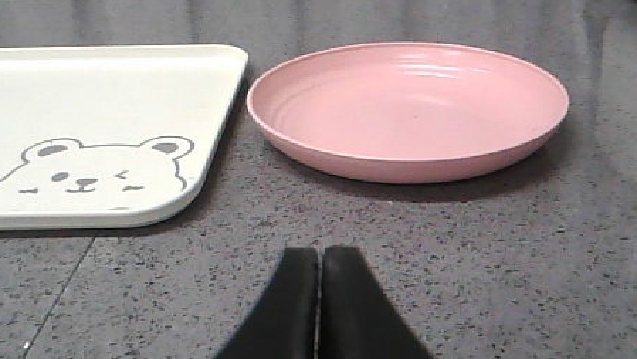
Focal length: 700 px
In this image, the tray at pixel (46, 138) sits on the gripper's left.
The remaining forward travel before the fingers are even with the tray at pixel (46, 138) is 321 mm.
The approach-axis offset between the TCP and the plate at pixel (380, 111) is 341 mm.
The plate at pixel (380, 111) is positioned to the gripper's right.
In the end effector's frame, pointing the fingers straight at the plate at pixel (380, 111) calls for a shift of 44 mm right and 89 mm down.
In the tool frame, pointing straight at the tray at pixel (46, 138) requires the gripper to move down.
